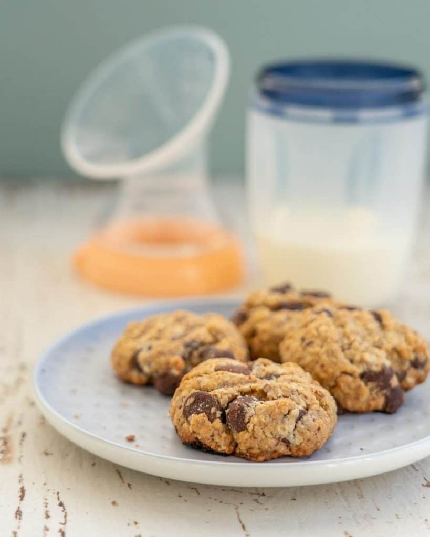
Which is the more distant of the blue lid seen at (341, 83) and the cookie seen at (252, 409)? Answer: the blue lid
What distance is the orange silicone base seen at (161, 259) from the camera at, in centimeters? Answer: 59.3 centimeters
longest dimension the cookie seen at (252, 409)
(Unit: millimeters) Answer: 49 millimeters
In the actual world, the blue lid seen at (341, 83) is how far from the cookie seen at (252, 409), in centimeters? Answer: 19.4 centimeters
